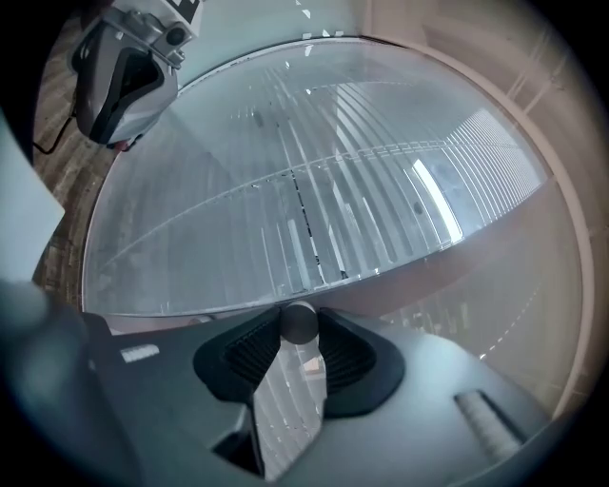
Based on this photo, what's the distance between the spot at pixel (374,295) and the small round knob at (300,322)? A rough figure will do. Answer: 6 centimetres.
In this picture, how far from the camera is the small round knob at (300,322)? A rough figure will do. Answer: 9 centimetres.
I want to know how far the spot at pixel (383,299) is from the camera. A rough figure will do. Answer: 10 centimetres.
